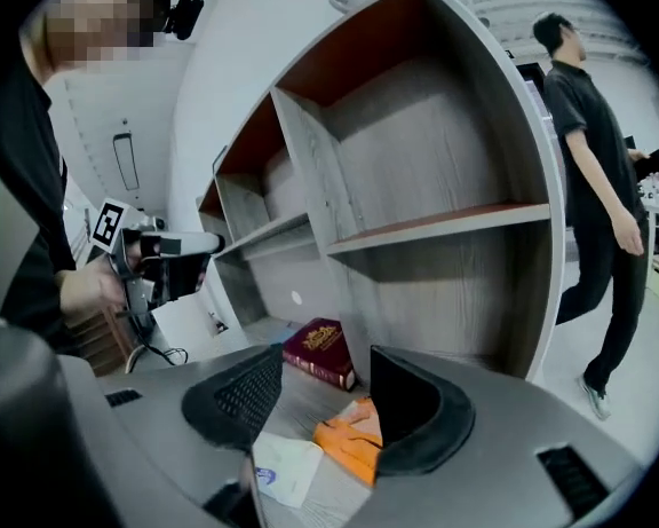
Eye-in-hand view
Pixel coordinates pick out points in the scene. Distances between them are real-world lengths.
Q1. how far is it the spot at pixel <409, 359> to the spot at pixel <180, 147>
A1. Just about 1.993 meters.

Q2. Is the spot at pixel <180, 147> at less than 2 meters from the camera?
A2. Yes

Q3. Does the gap between the lens and the spot at pixel <471, 332> exceed 0.15 meters?
A3. Yes

Q4. For this image, determine the depth of the spot at pixel <354, 386>.
A4. I'd say 0.293 meters.

Q5. Where along the depth axis is the spot at pixel <311, 284>, counting from the camera?
A5. That's 0.494 meters.

Q6. So how far is the spot at pixel <471, 332> from the spot at pixel <459, 212>?
A6. The distance is about 0.225 meters.

